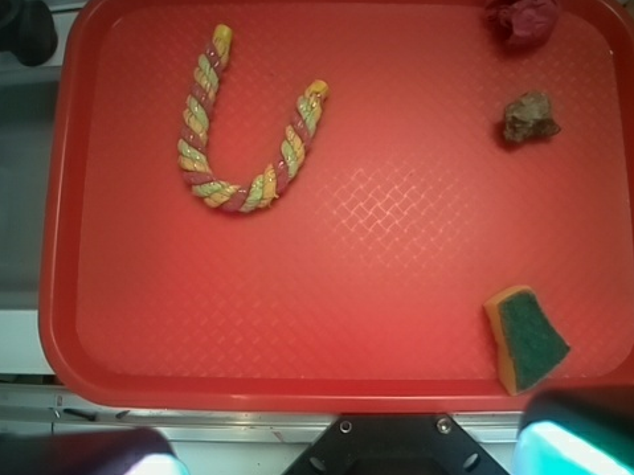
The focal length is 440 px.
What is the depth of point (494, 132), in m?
0.301
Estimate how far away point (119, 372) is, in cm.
27.9
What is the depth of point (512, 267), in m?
0.292
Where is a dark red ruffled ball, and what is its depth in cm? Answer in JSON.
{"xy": [524, 9], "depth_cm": 28.5}
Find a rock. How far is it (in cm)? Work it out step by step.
Location: (528, 118)
Opposite edges: (504, 121), (551, 113)
Apparent size = sqrt((551 - 504)^2 + (121 - 113)^2) = 48 px
True size ≈ 3.2 cm
Distance from the camera = focal length * true size / apparent size = 440 * 3.2 / 48 = 29.3 cm
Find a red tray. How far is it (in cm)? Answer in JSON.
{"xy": [351, 339], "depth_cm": 28.4}
